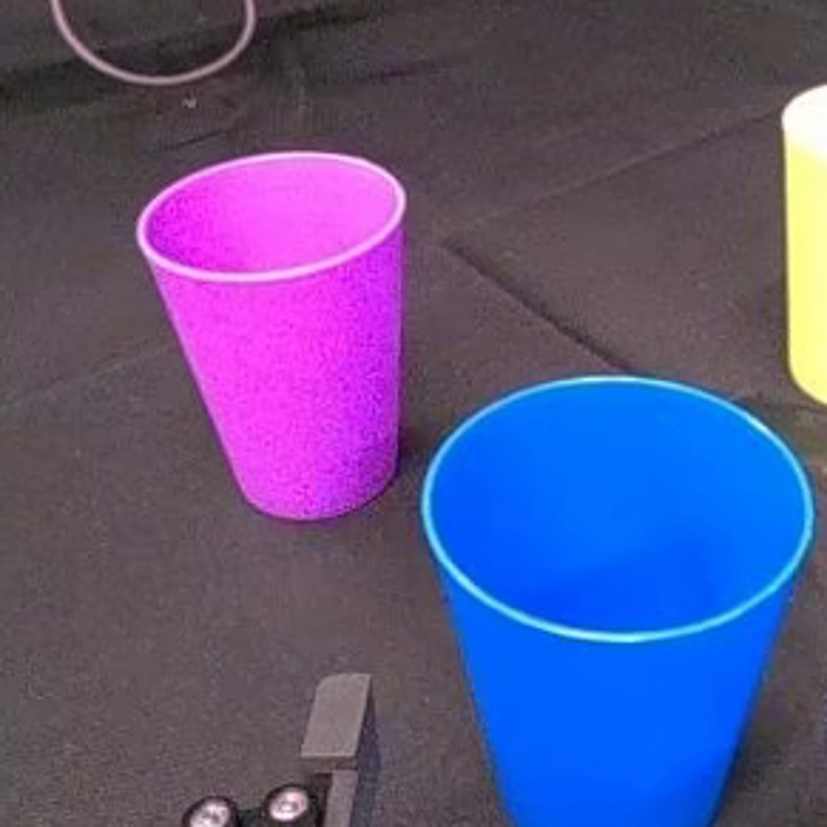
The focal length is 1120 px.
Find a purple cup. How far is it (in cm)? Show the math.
Position in the image: (220, 242)
Edge pixels: (271, 154), (271, 512)
Span in pixels = 512 - 154 = 358 px
Physical span: about 9.4 cm
Depth = focal length * physical span / span in pixels = 1120 * 9.4 / 358 = 29.4 cm
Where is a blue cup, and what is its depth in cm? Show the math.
Position in the image: (618, 521)
Edge pixels: (581, 379), (707, 825)
Span in pixels = sqrt((707 - 581)^2 + (825 - 379)^2) = 463 px
Physical span: about 8.9 cm
Depth = focal length * physical span / span in pixels = 1120 * 8.9 / 463 = 21.5 cm
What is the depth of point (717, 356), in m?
0.355
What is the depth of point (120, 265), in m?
0.410
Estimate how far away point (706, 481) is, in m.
0.212
